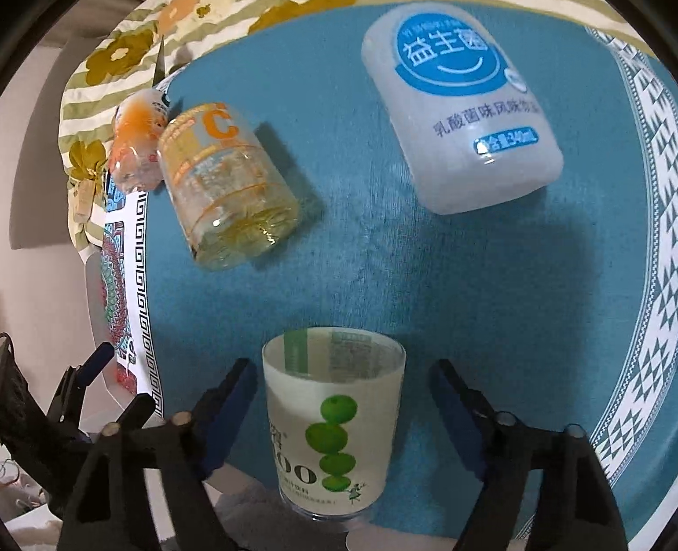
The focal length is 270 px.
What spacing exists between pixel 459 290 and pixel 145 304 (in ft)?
0.929

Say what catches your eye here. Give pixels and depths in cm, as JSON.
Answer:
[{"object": "bench", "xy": [363, 266], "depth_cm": 13.7}, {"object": "green-labelled cup", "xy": [334, 421], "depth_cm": 8.5}]

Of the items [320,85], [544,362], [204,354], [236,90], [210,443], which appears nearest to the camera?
[210,443]

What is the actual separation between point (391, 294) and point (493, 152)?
3.44 inches

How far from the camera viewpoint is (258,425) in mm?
182

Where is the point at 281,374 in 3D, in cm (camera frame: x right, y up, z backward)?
(-2.1, -3.5, -9.0)

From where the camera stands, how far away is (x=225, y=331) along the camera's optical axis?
18.2 centimetres

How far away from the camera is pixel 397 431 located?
13.9cm

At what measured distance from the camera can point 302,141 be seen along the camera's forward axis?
0.143 meters

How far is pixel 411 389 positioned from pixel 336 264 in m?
0.079

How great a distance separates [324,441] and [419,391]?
0.068 metres

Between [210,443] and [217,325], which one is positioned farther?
[217,325]

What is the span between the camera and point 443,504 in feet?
0.424

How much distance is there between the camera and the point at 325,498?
0.090 m

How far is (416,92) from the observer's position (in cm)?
6.5

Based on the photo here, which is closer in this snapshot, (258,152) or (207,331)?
(258,152)

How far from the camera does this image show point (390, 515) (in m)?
0.146

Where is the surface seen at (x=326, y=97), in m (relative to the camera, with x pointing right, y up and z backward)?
(-0.007, 0.104, -0.134)
